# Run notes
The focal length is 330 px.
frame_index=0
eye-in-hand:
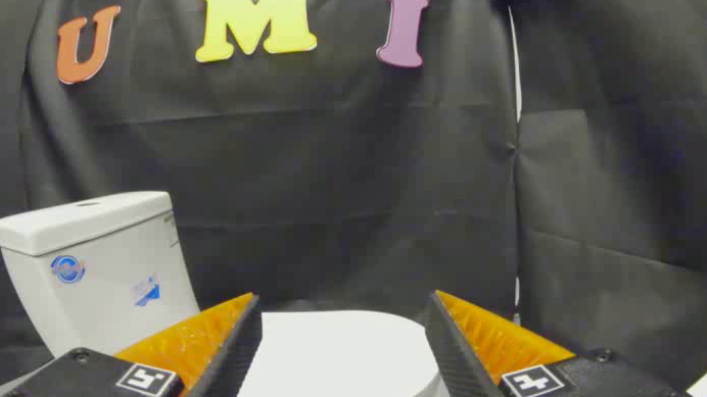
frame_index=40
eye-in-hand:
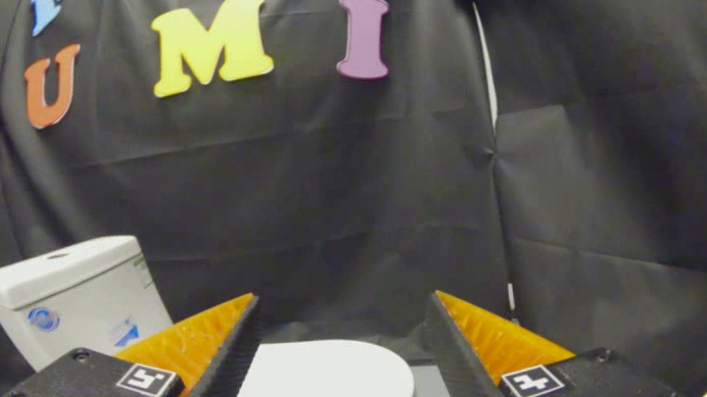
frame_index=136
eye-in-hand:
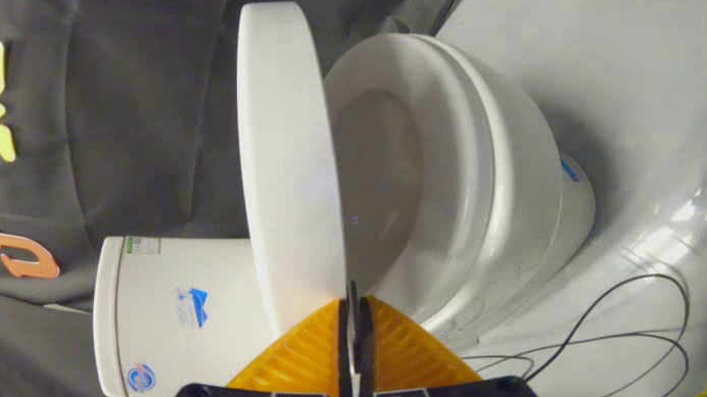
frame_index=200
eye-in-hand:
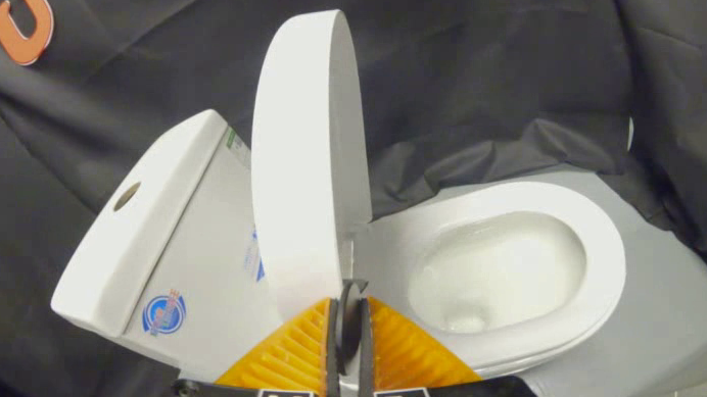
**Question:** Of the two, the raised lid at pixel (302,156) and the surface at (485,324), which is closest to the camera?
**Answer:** The raised lid at pixel (302,156) is nearer the lens.

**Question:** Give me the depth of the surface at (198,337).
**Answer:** Roughly 27.3 cm.

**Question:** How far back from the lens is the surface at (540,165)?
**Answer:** Close to 101.4 cm.

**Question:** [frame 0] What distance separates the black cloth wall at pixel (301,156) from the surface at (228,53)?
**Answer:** It's about 45.1 cm.

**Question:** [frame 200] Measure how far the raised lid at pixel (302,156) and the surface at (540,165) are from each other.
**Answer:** Estimated: 111.7 cm.

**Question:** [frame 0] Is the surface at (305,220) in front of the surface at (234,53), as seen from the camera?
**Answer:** No

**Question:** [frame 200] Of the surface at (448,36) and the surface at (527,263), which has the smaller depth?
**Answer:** Should be the surface at (527,263).

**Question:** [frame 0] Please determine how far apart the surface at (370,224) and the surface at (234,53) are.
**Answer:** Roughly 79.5 cm.

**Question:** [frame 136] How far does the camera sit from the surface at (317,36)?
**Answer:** The camera is 84.7 cm from the surface at (317,36).

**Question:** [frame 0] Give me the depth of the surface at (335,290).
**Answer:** It's roughly 121.5 cm from the lens.

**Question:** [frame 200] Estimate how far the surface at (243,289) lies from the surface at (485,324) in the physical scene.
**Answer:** I'd say 49.1 cm.

